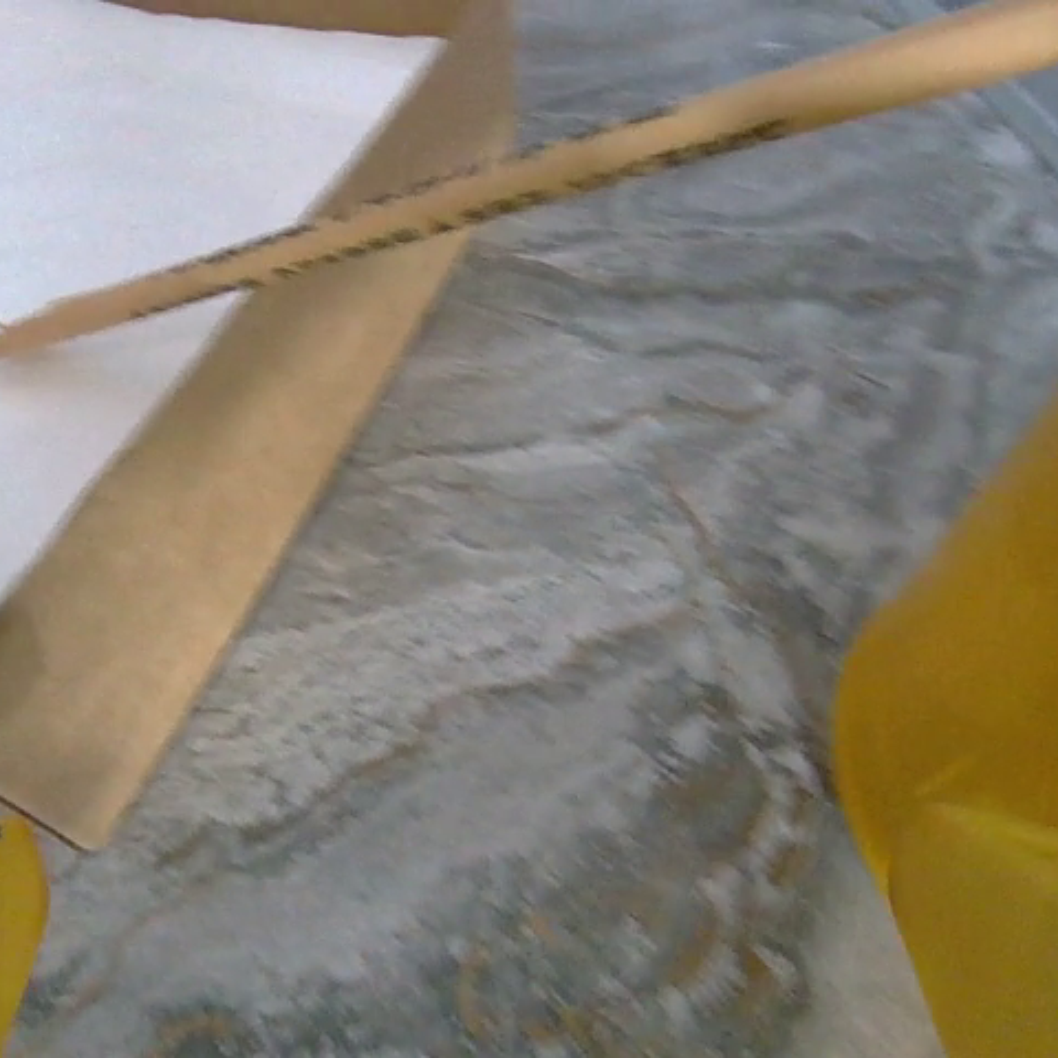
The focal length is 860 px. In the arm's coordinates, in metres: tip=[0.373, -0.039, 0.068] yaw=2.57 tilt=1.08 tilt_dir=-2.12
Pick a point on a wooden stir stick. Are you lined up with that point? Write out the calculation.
Wooden stir stick: at (523, 177)
Going straight down, the gripper lands at: (482, 951)
Offset right in the image: about 0.008 m
Offset up in the image: about 0.061 m
Image right, in the arm's axes = (cos(yaw), sin(yaw)) = (cos(2.57), sin(2.57)) = (-0.841, 0.541)
Image up, in the arm's axes = (-sin(yaw), cos(yaw)) = (-0.541, -0.841)
Move = offset right * image right + offset up * image up = 0.008 * (-0.841, 0.541) + 0.061 * (-0.541, -0.841) = (-0.040, -0.047) m
Target = tip + move = (0.373, -0.039) + (-0.040, -0.047) = (0.333, -0.086) m
Distance to move = sqrt((-0.040)^2 + (-0.047)^2) = 0.062 m
Lined up (within 0.02 m)? 0.062 >= 0.02, so no
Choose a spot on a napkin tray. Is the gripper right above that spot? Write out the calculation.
Napkin tray: at (168, 552)
Going straight down, the gripper lands at: (482, 951)
Offset right in the image: about -0.047 m
Offset up in the image: about 0.052 m
Image right, in the arm's axes = (cos(yaw), sin(yaw)) = (cos(2.57), sin(2.57)) = (-0.841, 0.541)
Image up, in the arm's axes = (-sin(yaw), cos(yaw)) = (-0.541, -0.841)
Move = offset right * image right + offset up * image up = -0.047 * (-0.841, 0.541) + 0.052 * (-0.541, -0.841) = (0.011, -0.069) m
Target = tip + move = (0.373, -0.039) + (0.011, -0.069) = (0.384, -0.108) m
Distance to move = sqrt(0.011^2 + (-0.069)^2) = 0.070 m
Lined up (within 0.02 m)? 0.070 >= 0.02, so no
